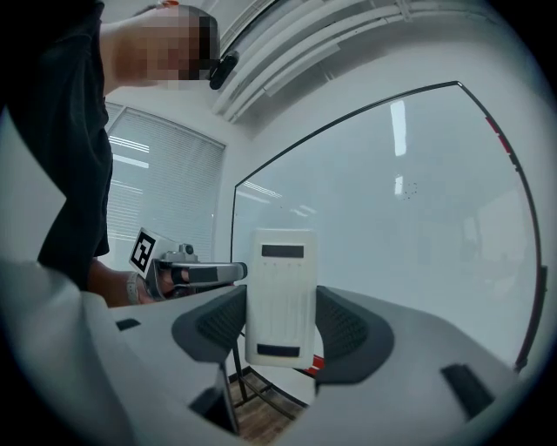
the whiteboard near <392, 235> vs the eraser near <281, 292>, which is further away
The whiteboard.
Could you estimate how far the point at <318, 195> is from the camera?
41.7 centimetres.
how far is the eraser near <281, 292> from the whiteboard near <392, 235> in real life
31.2 centimetres.
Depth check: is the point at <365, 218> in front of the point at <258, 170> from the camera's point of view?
Yes.
